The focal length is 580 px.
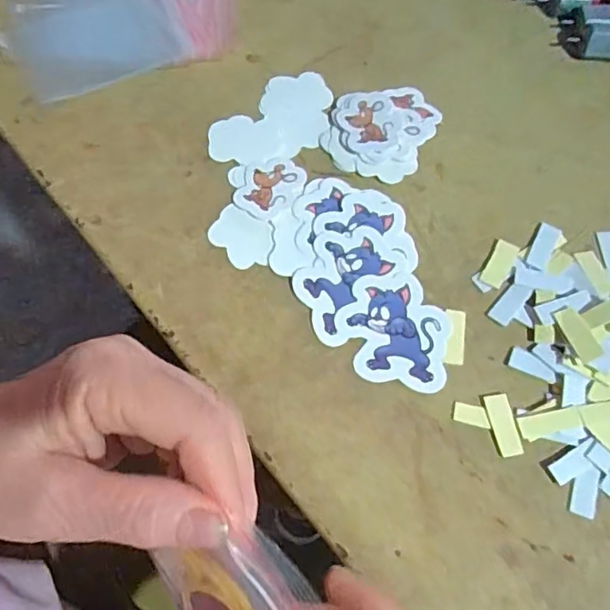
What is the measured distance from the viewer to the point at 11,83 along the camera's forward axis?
1.144ft

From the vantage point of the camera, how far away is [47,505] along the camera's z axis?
0.181 metres

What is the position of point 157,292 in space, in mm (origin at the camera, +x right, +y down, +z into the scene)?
(-76, -6, 295)

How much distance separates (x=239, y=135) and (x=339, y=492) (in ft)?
0.671

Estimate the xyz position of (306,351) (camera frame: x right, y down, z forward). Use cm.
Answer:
(0.1, 2.3, 28.5)

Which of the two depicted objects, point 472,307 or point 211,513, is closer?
point 211,513

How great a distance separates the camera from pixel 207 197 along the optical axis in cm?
31.9

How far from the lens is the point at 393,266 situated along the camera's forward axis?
29.9cm

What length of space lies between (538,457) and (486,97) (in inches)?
8.61

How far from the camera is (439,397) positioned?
0.901ft

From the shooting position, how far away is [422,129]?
33.1 cm

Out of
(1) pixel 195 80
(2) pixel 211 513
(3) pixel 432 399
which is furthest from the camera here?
(1) pixel 195 80

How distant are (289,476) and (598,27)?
318 millimetres

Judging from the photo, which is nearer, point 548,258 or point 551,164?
point 548,258

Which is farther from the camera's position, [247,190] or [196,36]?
[196,36]

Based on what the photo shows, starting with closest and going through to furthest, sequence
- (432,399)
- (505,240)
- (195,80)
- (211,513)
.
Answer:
(211,513) < (432,399) < (505,240) < (195,80)

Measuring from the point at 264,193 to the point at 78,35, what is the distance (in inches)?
6.51

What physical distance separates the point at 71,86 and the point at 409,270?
0.230m

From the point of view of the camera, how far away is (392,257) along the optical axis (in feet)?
0.986

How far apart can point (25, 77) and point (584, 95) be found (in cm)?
34.1

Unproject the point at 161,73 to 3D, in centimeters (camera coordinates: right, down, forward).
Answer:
(-8.7, -14.1, 35.0)

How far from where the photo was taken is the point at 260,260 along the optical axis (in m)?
0.302

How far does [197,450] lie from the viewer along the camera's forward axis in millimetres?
190
